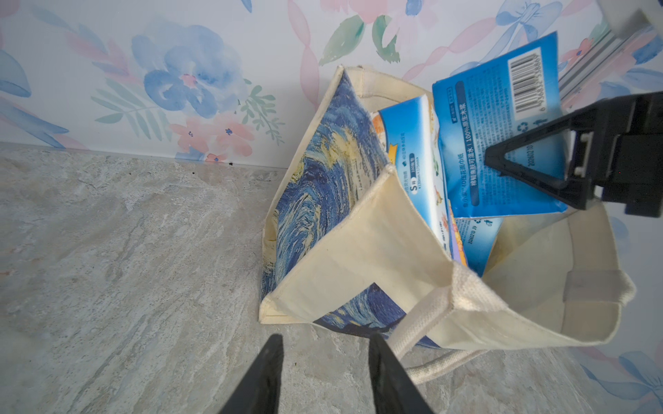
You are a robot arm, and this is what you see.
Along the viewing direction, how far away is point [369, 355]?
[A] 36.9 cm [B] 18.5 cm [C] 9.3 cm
C
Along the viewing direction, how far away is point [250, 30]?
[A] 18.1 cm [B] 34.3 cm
B
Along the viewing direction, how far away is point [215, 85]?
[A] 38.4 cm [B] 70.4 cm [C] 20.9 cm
A
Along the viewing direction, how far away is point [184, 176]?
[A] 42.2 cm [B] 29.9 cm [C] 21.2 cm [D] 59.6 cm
A
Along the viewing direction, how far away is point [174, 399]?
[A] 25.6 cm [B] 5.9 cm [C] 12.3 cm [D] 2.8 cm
A
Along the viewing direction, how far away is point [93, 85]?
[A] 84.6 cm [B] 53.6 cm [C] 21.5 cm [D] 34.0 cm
D
